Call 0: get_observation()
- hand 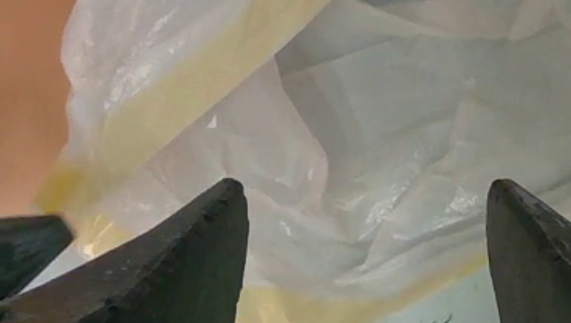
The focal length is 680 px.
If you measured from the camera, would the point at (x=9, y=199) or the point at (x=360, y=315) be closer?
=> point at (x=360, y=315)
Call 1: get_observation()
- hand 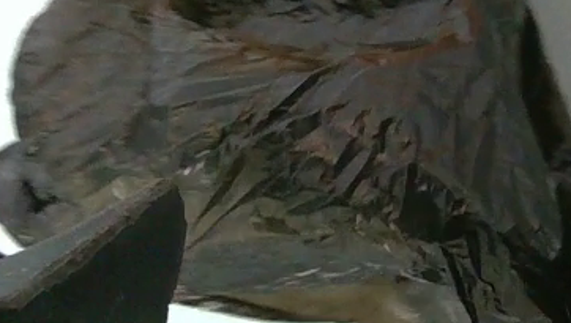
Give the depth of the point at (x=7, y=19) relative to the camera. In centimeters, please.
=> 52.1
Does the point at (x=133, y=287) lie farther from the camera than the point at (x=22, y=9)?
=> no
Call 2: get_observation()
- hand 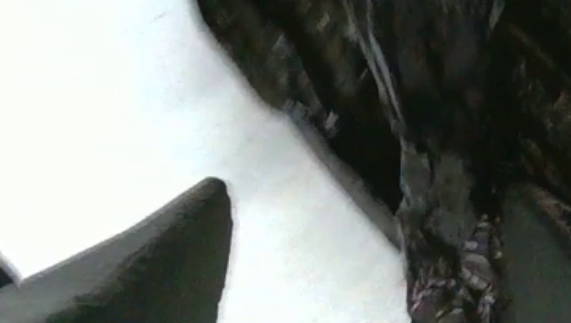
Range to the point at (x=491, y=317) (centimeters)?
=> 14.8
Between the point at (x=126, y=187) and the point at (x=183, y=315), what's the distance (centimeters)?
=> 10.0
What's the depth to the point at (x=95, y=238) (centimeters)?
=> 20.8
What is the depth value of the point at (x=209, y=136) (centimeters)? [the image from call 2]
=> 22.0
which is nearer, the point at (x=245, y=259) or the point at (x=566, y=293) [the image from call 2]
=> point at (x=566, y=293)
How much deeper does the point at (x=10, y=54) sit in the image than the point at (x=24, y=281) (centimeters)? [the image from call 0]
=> 15.4
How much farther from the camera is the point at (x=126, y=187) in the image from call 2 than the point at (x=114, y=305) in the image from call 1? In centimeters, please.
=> 9.6
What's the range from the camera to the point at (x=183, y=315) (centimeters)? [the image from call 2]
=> 11.6
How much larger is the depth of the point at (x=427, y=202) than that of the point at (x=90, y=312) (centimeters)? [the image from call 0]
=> 27.1
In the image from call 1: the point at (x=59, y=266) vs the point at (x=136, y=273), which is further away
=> point at (x=136, y=273)
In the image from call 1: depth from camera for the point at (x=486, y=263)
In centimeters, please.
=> 13.4
